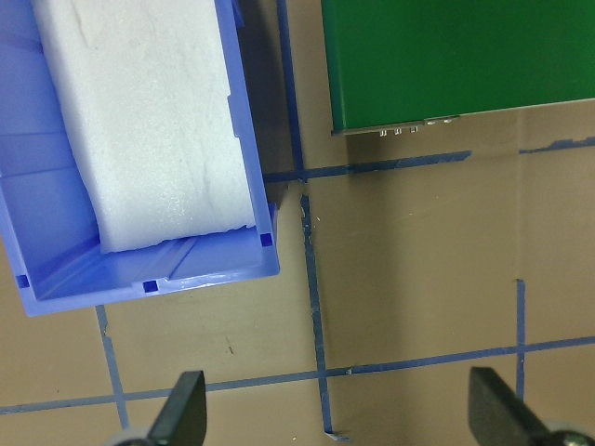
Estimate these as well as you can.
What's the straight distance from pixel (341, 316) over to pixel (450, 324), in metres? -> approx. 0.130 metres
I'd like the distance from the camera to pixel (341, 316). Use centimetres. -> approx. 50.1 centimetres
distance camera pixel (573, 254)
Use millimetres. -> approx. 494 millimetres
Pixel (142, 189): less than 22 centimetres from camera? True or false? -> false
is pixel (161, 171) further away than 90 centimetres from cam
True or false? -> false
